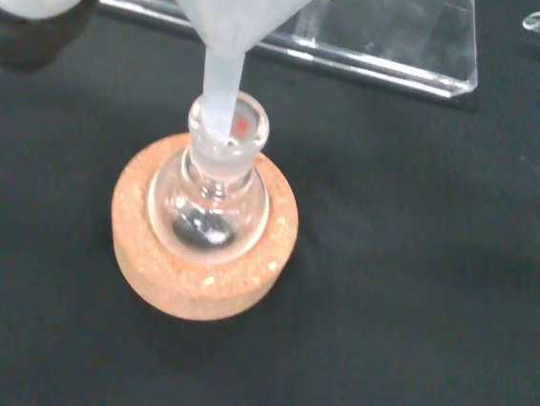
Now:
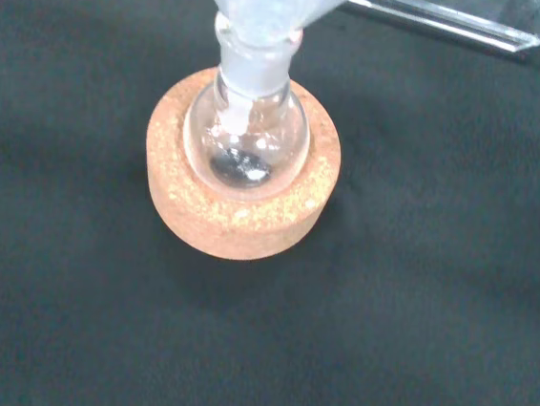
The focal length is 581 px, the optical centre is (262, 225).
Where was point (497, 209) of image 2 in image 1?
[442, 252]
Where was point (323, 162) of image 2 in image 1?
[282, 224]
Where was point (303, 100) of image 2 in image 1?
[260, 165]
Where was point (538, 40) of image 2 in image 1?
[470, 86]
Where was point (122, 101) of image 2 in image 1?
[82, 168]
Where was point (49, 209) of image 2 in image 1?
[16, 284]
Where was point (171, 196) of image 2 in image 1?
[140, 269]
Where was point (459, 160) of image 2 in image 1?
[405, 206]
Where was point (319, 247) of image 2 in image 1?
[282, 301]
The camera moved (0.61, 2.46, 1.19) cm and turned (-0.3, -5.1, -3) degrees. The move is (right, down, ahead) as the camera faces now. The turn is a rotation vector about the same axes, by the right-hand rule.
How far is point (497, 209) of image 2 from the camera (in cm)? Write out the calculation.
In image 1: (442, 252)
Lens distortion: small
Without the rotation = (442, 252) rotated by (0.3, 5.1, 3) degrees = (499, 261)
Parallax in y = 261 - 209 = 52 px
Pixels from centre = 261 - 225 = 36 px
Depth = (focal length * move down - pixels from centre * move ahead) / parallax = (581 * 2.46 - 36 * 1.19) / 52 = (1429.26 - 42.84) / 52 = 1386.42 / 52 = 26.7 cm
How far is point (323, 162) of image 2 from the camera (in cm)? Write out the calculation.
In image 1: (282, 224)
Lens distortion: small
Without the rotation = (282, 224) rotated by (0.3, 5.1, 3) degrees = (334, 223)
Parallax in y = 223 - 162 = 61 px
Pixels from centre = 223 - 225 = -2 px
Depth = (focal length * move down - pixels from centre * move ahead) / parallax = (581 * 2.46 - (-2) * 1.19) / 61 = (1429.26 - (-2.38)) / 61 = 1431.64 / 61 = 23.5 cm
